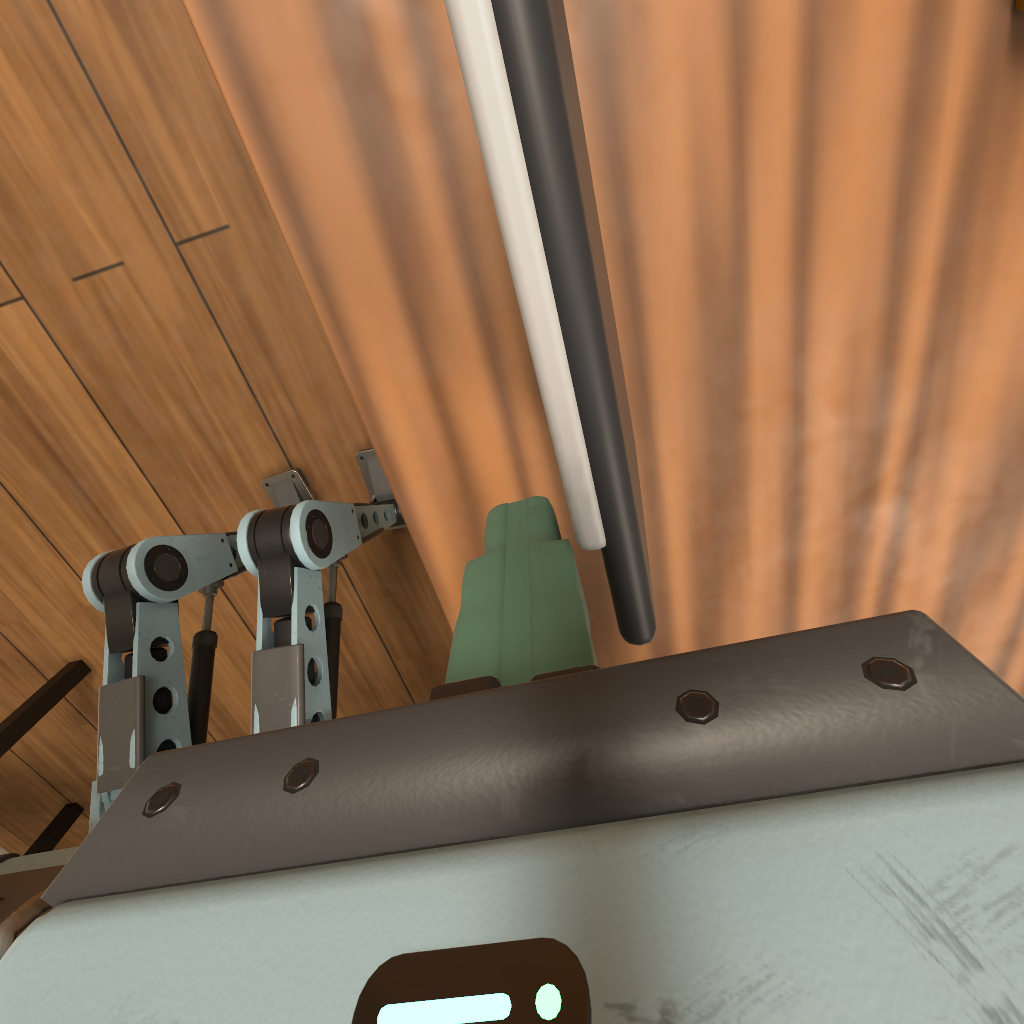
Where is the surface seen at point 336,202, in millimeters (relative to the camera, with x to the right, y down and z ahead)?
(-76, -133, 205)

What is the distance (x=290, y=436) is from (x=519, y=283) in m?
1.062

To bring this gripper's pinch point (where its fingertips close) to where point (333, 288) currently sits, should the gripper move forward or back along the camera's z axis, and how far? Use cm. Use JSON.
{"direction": "forward", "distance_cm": 6.8}

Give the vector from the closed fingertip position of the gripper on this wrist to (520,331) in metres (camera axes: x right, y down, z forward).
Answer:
(0.000, -0.091, 0.076)

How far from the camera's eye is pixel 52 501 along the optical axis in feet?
3.628

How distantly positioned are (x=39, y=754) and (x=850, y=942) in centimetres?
226.7

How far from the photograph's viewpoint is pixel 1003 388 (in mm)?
239

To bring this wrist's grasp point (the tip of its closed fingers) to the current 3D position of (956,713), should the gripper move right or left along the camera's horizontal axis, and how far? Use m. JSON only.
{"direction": "right", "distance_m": 0.040}

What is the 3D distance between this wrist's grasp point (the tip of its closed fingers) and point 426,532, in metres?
0.139

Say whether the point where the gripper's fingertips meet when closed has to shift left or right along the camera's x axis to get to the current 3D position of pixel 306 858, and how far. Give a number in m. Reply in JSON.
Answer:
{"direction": "left", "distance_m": 0.027}

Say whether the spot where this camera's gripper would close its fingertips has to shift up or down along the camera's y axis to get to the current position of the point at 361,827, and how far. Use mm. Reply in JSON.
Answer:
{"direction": "down", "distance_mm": 30}

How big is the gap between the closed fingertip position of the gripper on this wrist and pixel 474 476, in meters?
0.116

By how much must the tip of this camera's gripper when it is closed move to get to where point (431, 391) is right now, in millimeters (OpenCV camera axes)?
(-45, -66, 90)

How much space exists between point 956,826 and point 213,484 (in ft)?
4.156

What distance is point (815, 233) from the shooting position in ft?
0.686

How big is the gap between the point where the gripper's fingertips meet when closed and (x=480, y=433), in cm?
11.2

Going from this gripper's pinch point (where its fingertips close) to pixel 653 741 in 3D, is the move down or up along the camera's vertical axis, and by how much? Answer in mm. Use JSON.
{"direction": "down", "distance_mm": 21}

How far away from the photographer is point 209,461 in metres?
1.056

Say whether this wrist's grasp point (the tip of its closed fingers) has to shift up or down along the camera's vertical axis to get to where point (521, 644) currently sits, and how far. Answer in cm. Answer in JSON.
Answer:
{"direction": "down", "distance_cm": 2.1}

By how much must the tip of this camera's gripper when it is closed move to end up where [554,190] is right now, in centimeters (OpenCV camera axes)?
(0.3, -5.8, -7.4)
